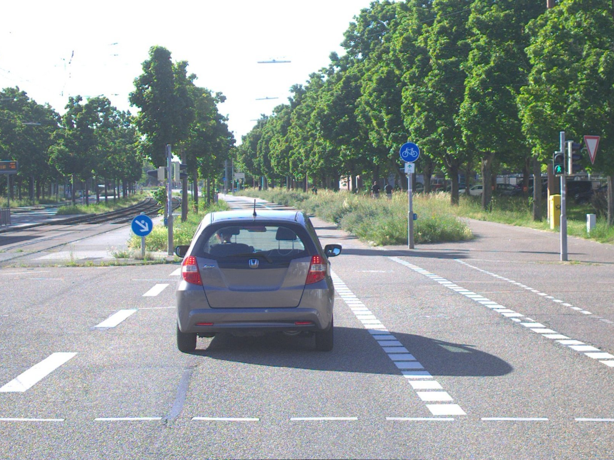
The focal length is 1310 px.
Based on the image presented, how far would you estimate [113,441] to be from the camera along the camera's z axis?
354 inches

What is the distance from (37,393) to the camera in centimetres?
1123

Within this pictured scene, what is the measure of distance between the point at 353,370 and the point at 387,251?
26781 millimetres

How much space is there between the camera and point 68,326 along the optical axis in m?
17.7

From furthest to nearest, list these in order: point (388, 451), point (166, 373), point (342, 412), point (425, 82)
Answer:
point (425, 82), point (166, 373), point (342, 412), point (388, 451)

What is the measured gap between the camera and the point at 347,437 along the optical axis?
29.8 feet

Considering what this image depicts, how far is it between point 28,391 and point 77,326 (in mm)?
6403

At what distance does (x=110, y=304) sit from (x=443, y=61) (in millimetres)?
44270

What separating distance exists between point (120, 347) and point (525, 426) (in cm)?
646

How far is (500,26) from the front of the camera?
5301 centimetres

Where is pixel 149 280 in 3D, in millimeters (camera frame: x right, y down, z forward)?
(-3297, 1044, 27593)

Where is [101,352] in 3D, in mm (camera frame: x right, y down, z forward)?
(-2240, 1324, 14331)

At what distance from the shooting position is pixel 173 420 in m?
9.84

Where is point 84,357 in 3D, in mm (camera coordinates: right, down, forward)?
(-2345, 1330, 13848)

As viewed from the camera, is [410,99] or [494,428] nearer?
[494,428]

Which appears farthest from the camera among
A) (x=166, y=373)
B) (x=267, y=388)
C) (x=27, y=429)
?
(x=166, y=373)

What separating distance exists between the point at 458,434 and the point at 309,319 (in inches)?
162

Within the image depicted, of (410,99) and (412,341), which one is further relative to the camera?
(410,99)

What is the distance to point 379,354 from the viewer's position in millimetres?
14079

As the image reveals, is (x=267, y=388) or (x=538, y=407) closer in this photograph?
(x=538, y=407)

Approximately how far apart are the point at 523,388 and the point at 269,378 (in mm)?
2334

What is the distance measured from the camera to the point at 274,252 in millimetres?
13078

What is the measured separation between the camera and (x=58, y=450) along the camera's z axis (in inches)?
338
